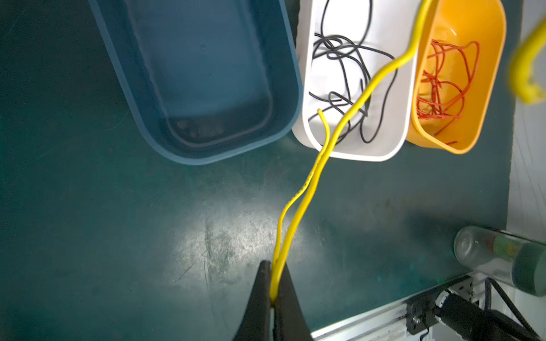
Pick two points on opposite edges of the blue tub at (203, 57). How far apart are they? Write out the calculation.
Physical size ≈ 16.6 cm
Opposite edges: (120, 82), (301, 82)
Apparent size = 301 − 120 = 181 px
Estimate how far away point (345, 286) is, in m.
0.335
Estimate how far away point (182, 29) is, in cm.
22.3
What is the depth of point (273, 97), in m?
0.257
